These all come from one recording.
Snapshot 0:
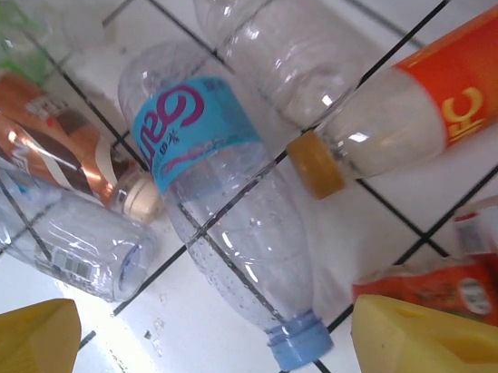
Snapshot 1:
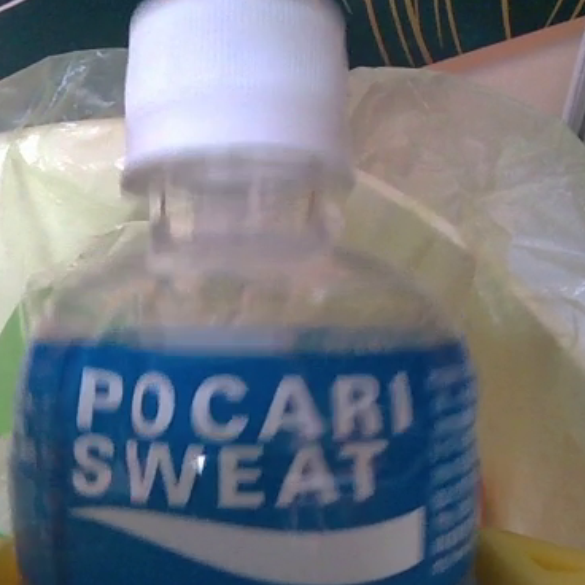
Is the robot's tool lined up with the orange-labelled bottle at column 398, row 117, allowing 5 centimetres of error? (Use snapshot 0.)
No

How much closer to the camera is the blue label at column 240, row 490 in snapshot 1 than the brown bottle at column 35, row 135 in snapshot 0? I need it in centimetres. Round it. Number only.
17

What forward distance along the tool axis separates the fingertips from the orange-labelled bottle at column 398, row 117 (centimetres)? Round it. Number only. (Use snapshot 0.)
12

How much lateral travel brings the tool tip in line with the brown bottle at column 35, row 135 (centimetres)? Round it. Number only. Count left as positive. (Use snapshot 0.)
+12

